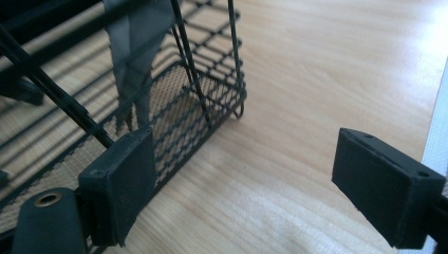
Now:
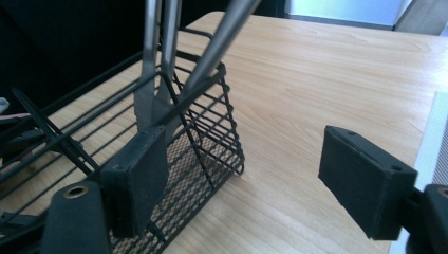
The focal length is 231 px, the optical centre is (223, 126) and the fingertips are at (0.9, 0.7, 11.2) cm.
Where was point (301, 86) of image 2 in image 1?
[303, 26]
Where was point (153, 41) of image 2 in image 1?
out of view
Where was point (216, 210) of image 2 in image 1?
[211, 157]
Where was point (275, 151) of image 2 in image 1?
[278, 93]
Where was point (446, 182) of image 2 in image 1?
out of view
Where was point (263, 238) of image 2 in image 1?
[270, 185]
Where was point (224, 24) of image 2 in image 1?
out of view
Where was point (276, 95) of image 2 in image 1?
[276, 36]
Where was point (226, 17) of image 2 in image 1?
out of view
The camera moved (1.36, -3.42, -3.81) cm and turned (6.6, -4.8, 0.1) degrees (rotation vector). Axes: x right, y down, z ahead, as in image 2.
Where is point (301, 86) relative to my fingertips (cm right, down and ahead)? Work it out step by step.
Match in image 1: (303, 26)
Lens distortion: small
Without the rotation = (303, 26) rotated by (-6.6, 4.8, -0.1) degrees = (321, 53)
Parallax in y = 53 - 86 = -33 px
Pixels from centre = 53 - 126 = -73 px
Depth = (focal length * move down - pixels from centre * move ahead) / parallax = (231 * (-3.42) - (-73) * (-3.81)) / (-33) = (-790.02 - 278.13) / (-33) = -1068.15 / (-33) = 32.4 cm
Right of the camera = (x - centre x) * depth / focal length = (301 - 223) * 32.4 / 231 = 10.9 cm
Down from the camera = (y - centre y) * depth / focal length = (86 - 126) * 32.4 / 231 = -5.6 cm
From the fingertips = (right, down, depth) - fingertips = (10.9, -5.6, 32.4) - (0.9, 0.7, 11.2) = (10.0, -6.3, 21.2) cm
Between the fingers? no
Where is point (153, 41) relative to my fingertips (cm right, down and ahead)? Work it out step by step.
Match in image 1: out of view, so can't triangulate
Estimated depth ≈ 17.2 cm
Right of the camera = (x - centre x) * depth / focal length = (153 - 223) * 17.2 / 231 = -5.2 cm
Down from the camera = (y - centre y) * depth / focal length = (41 - 126) * 17.2 / 231 = -6.3 cm
From the fingertips = (right, down, depth) - fingertips = (-5.2, -6.3, 17.2) - (0.9, 0.7, 11.2) = (-6.1, -7.0, 6.0) cm
Between the fingers? no
